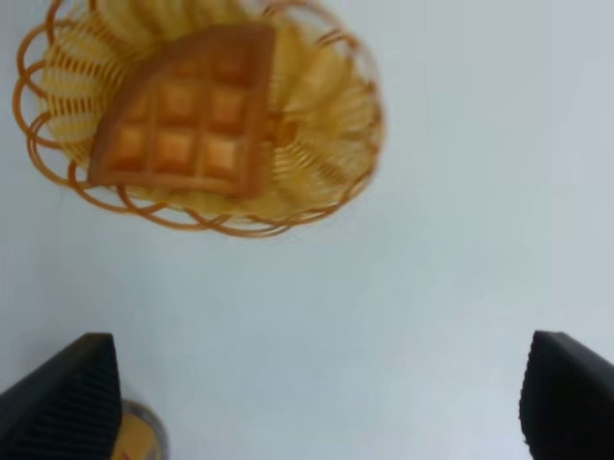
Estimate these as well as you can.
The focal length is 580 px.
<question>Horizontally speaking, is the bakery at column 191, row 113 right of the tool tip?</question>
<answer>nope</answer>
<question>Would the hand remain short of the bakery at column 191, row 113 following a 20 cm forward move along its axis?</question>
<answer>nope</answer>
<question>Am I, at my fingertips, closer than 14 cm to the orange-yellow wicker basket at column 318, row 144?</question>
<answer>nope</answer>
